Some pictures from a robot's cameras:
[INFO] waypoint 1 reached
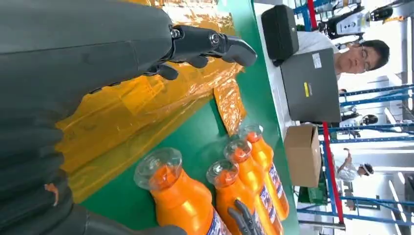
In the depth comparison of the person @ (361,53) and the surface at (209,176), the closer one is the surface at (209,176).
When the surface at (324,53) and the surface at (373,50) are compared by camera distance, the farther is the surface at (373,50).
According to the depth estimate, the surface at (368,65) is 113.9 centimetres from the camera.
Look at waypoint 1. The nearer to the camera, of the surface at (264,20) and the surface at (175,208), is the surface at (175,208).
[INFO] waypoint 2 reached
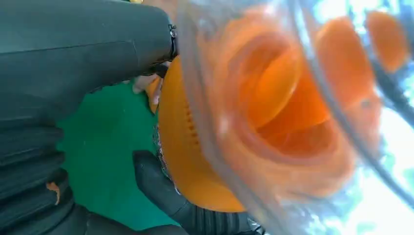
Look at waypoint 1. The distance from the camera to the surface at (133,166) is 25.1 centimetres.
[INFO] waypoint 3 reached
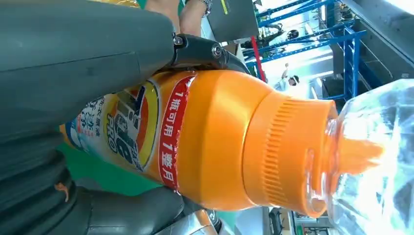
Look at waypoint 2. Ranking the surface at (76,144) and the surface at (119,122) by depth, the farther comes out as the surface at (119,122).
